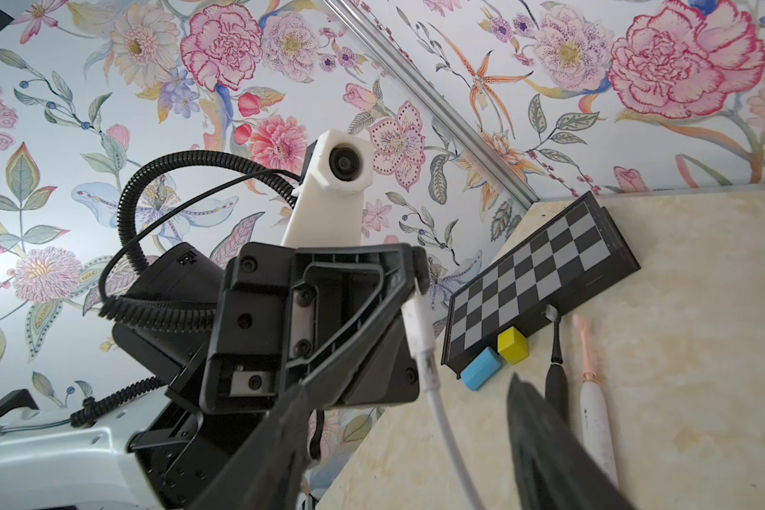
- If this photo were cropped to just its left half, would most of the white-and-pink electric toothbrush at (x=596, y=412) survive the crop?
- no
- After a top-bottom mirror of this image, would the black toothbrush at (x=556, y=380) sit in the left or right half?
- right
